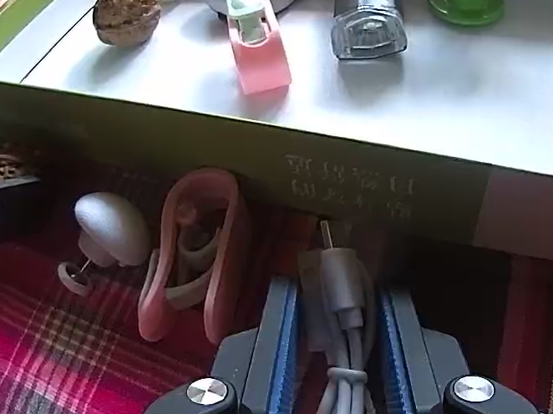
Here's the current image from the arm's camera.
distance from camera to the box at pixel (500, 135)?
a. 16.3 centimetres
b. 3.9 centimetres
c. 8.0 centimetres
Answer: a
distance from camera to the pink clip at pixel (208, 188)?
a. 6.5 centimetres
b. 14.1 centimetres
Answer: b
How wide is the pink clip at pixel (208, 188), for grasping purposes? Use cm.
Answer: 2.3 centimetres.
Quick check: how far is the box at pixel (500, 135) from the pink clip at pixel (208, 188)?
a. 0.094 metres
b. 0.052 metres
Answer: a
